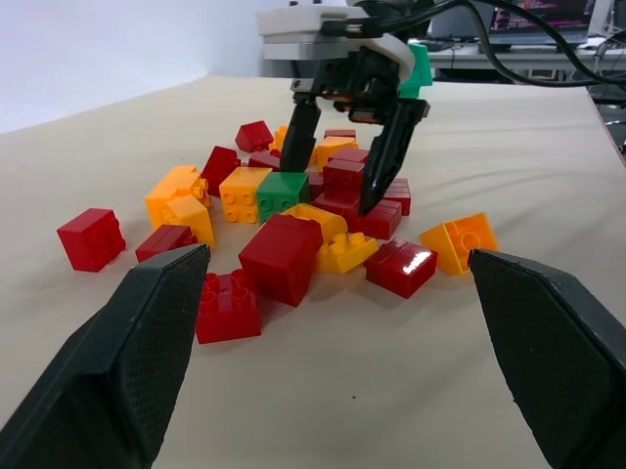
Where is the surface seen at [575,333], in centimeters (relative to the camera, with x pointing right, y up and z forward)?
(4.4, -1.6, 6.4)

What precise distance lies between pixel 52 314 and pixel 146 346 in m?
0.20

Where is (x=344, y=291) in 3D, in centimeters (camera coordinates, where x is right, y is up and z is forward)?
(1.9, -3.2, 22.7)

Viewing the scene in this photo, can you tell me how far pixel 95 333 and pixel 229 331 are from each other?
138 mm

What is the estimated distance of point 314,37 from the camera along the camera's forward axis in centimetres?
20.3

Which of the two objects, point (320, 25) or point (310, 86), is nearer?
point (320, 25)

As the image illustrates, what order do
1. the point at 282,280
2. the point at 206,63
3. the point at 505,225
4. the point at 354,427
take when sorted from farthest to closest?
the point at 206,63 → the point at 505,225 → the point at 282,280 → the point at 354,427

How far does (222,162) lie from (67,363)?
295mm

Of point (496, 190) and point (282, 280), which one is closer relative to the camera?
point (282, 280)

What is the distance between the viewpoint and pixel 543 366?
0.234ft

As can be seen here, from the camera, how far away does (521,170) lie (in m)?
0.37

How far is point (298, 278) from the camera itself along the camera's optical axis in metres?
0.22

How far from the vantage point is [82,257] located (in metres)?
0.25

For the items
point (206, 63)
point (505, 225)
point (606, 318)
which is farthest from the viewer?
point (206, 63)

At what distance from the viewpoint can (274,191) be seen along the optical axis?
282 mm

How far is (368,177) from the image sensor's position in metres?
0.25

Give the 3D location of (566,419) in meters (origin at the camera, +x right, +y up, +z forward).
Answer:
(0.044, -0.032, 0.066)

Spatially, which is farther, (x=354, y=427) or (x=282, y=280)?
(x=282, y=280)

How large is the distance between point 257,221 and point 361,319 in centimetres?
13.2

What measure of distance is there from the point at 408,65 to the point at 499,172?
0.567ft

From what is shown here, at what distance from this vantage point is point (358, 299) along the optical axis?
0.723 ft

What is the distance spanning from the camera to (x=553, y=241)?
0.855ft

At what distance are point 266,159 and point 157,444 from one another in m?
0.28
